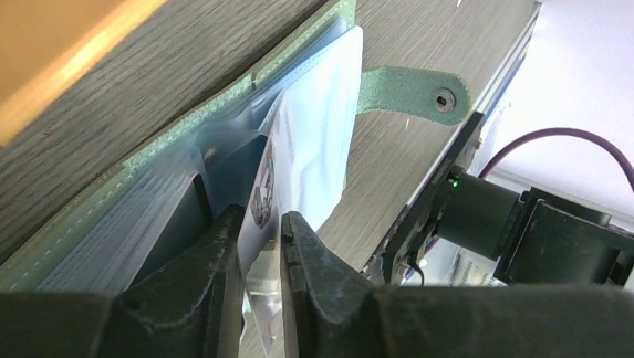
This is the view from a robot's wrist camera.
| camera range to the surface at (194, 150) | 12.2 centimetres. |
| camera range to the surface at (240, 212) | 13.2 centimetres. |
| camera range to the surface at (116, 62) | 9.5 centimetres. |
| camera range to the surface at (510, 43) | 52.2 centimetres. |
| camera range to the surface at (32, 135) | 8.5 centimetres. |
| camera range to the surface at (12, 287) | 9.0 centimetres. |
